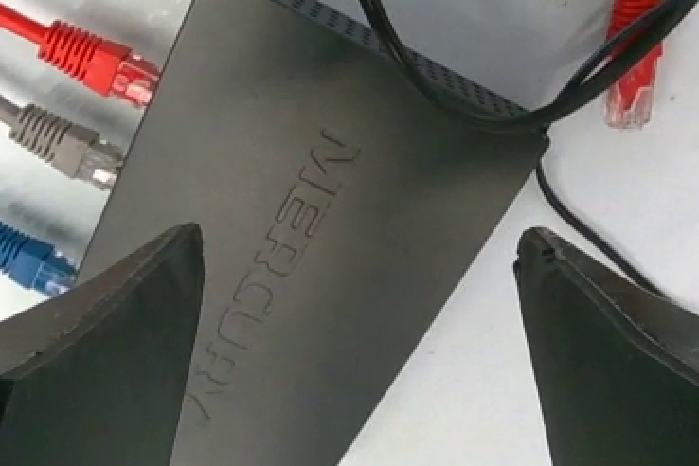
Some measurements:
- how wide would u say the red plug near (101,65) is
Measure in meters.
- Approximately 0.014 meters.
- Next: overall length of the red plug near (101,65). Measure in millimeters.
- Somewhere around 32 millimeters.
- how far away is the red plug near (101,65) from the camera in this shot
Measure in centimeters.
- Approximately 21.0 centimeters.
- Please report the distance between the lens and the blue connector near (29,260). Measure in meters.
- Maybe 0.234 meters.
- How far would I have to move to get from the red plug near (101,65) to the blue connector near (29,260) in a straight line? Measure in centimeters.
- Approximately 7.0 centimeters.
